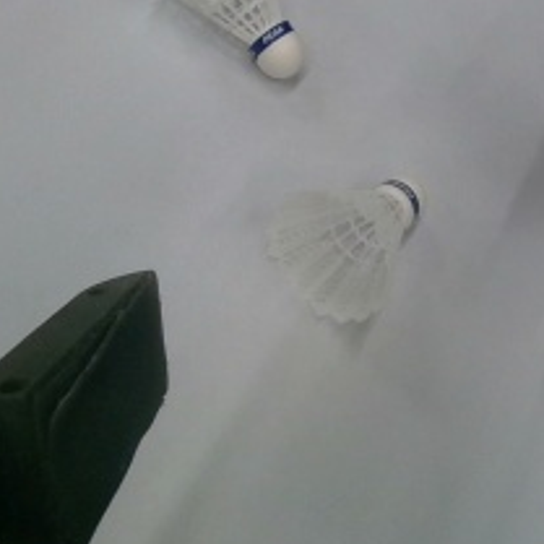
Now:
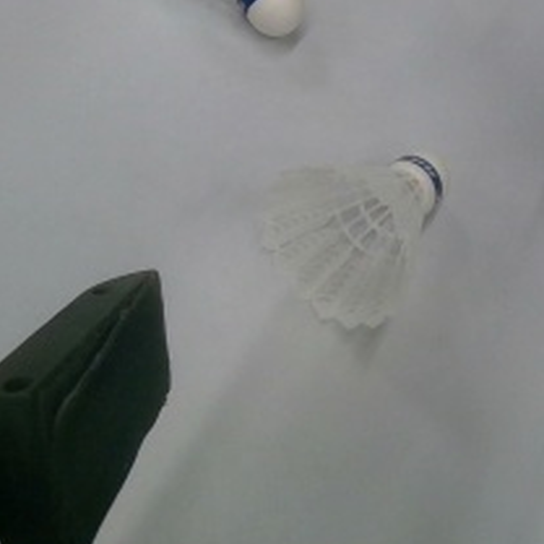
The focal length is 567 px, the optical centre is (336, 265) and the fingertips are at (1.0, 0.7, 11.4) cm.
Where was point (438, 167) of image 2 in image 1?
[416, 189]
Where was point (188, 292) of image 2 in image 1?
[203, 294]
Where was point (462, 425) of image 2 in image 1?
[439, 407]
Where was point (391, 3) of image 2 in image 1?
[379, 49]
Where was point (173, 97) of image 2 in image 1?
[193, 130]
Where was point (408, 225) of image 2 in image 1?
[389, 238]
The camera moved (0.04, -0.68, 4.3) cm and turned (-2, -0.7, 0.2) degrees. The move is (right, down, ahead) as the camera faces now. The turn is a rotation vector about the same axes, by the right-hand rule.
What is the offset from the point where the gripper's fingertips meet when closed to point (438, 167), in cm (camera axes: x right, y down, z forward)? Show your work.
Same point in image 1: (416, 189)
Lens distortion: small
Corrected for the turn = (416, 189) rotated by (2, 0.7, -0.2) degrees = (423, 168)
Disparity in x = 423 − 438 = -15 px
Pixels from centre = 423 − 336 = 87 px
Depth = (focal length × move right − pixels from centre × move ahead) ÷ disparity = (567 × 0.04 − 87 × 4.3) ÷ (-15) = (22.68 − 374.1) ÷ (-15) = -351.42 ÷ (-15) = 23.4 cm
Right of the camera = (x − centre x) × depth ÷ focal length = (438 − 336) × 23.4 ÷ 567 = 4.2 cm
Down from the camera = (y − centre y) × depth ÷ focal length = (167 − 265) × 23.4 ÷ 567 = -4.0 cm
From the fingertips = (right, down, depth) − fingertips = (4.2, -4.0, 23.4) − (1.0, 0.7, 11.4) = (3.2, -4.7, 12.0) cm
Between the fingers? no
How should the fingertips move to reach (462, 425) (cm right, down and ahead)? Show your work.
Same point in image 1: (439, 407)
Lens distortion: small
Corrected for the turn = (439, 407) rotated by (2, 0.7, -0.2) degrees = (446, 386)
Disparity in y = 386 − 425 = -39 px
Pixels from centre = 386 − 265 = 121 px
Depth = (focal length × move down − pixels from centre × move ahead) ÷ disparity = (567 × (-0.68) − 121 × 4.3) ÷ (-39) = (-385.56 − 520.3) ÷ (-39) = -905.86 ÷ (-39) = 23.2 cm
Right of the camera = (x − centre x) × depth ÷ focal length = (462 − 336) × 23.2 ÷ 567 = 5.2 cm
Down from the camera = (y − centre y) × depth ÷ focal length = (425 − 265) × 23.2 ÷ 567 = 6.5 cm
From the fingertips = (right, down, depth) − fingertips = (5.2, 6.5, 23.2) − (1.0, 0.7, 11.4) = (4.2, 5.8, 11.8) cm
Between the fingers? no
